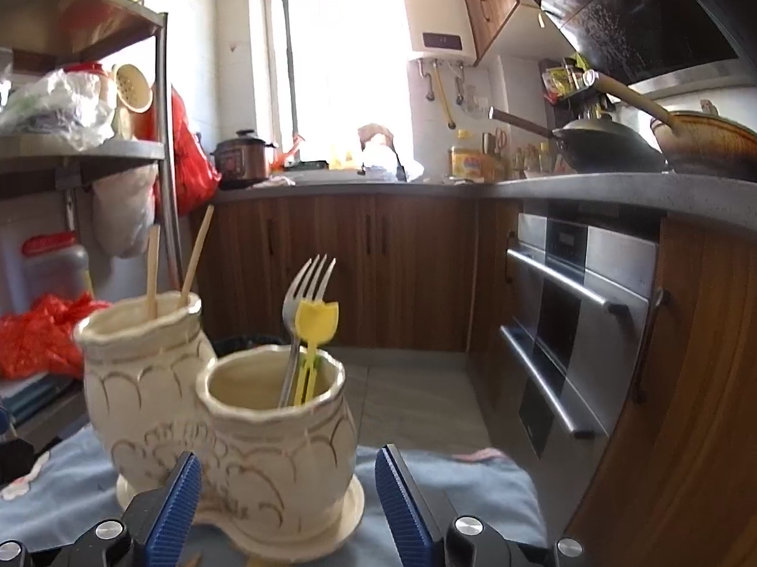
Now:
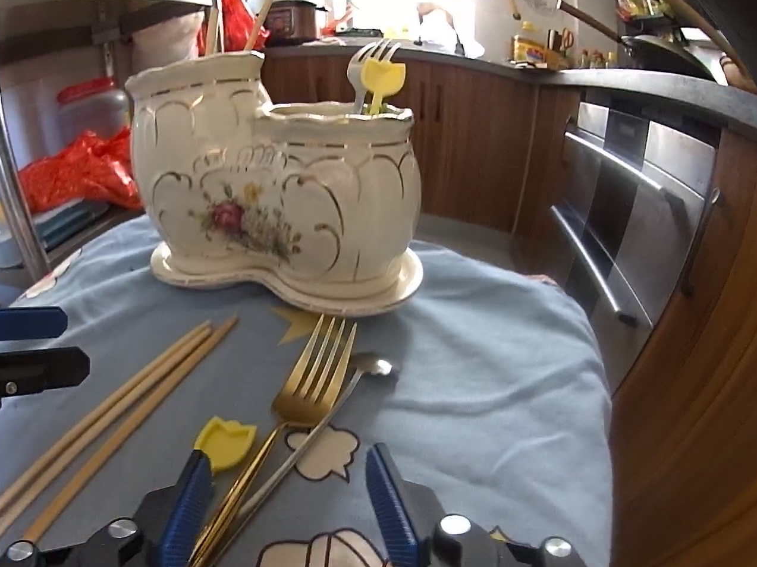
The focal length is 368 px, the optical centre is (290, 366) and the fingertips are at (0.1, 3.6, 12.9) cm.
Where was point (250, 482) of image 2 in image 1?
out of view
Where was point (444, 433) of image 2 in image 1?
out of view
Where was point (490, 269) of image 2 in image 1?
[433, 467]
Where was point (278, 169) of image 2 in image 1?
[220, 454]
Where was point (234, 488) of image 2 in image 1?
out of view
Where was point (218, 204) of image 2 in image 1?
[171, 469]
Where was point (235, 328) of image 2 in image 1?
out of view
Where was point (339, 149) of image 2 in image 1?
[273, 441]
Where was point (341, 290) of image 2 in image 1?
[289, 538]
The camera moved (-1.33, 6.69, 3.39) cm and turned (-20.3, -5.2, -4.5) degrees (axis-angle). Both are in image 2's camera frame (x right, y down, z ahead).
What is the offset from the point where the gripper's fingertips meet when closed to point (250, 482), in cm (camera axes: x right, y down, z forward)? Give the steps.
Match in image 1: out of view, so can't triangulate
Depth ≈ 14.0 cm
Right of the camera ≈ -1.6 cm
Down from the camera ≈ 4.6 cm
Offset = (right, down, depth) - fingertips = (-1.6, 4.6, 14.0) - (0.1, 3.6, 12.9) = (-1.7, 1.0, 1.1) cm
If I closed now, would that point be between the fingertips? maybe
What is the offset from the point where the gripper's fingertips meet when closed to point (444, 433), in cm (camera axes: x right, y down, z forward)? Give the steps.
Match in image 1: out of view, so can't triangulate
Depth ≈ 15.2 cm
Right of the camera ≈ 6.9 cm
Down from the camera ≈ 3.0 cm
Offset = (right, down, depth) - fingertips = (6.9, 3.0, 15.2) - (0.1, 3.6, 12.9) = (6.8, -0.6, 2.3) cm
If I closed now, would that point be between the fingertips? no
